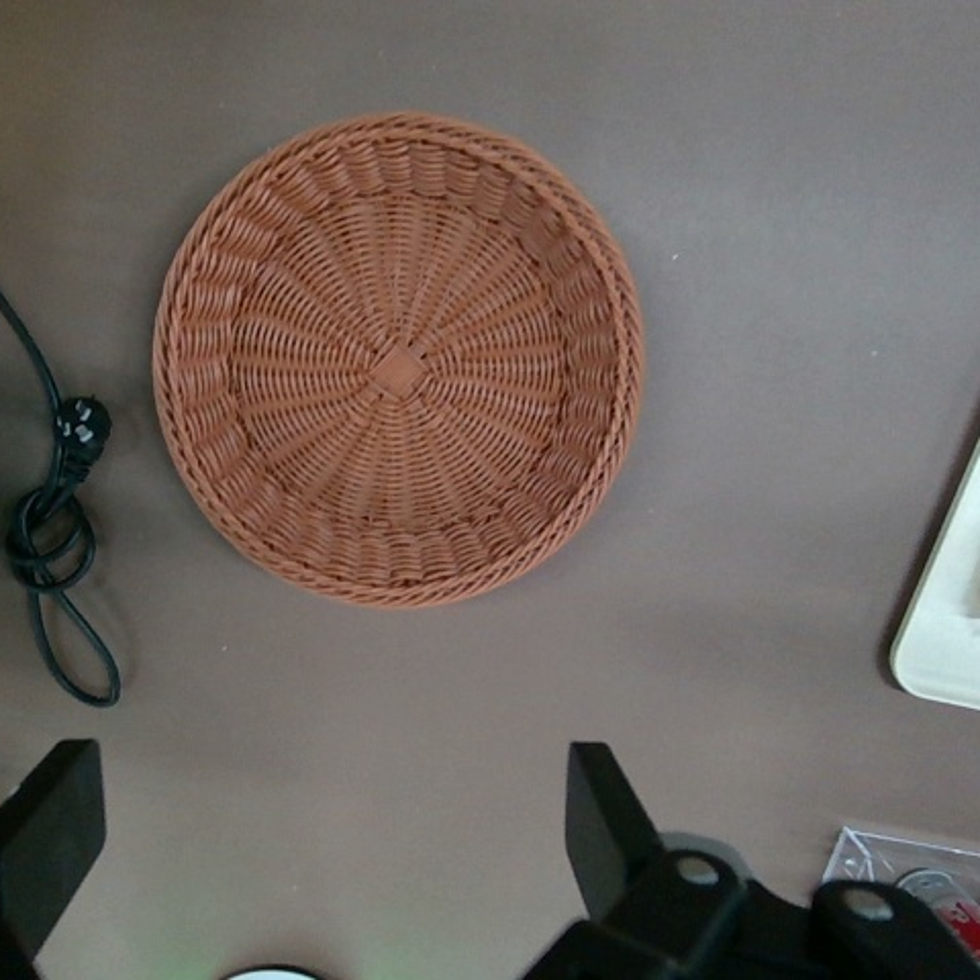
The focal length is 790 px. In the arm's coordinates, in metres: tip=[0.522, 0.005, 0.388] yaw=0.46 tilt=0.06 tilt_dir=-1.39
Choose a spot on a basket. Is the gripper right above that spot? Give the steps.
Basket: at (399, 360)
Spot straight below the gripper: (386, 455)
Error right in the picture ≈ 0.009 m
Error up in the picture ≈ 0.064 m
Picture right, in the arm's axes = (cos(yaw), sin(yaw)) = (cos(0.46), sin(0.46)) = (0.896, 0.444)
Picture up, in the arm's axes = (-sin(yaw), cos(yaw)) = (-0.444, 0.896)
Move = error right × picture right + error up × picture up = 0.009 × (0.896, 0.444) + 0.064 × (-0.444, 0.896) = (-0.020, 0.061) m
New position = tip + move = (0.522, 0.005) + (-0.020, 0.061) = (0.502, 0.066) m
Distance to move = √((-0.020)² + 0.061²) = 0.064 m
Lined up (within 0.02 m)? 0.064 ≥ 0.02, so no
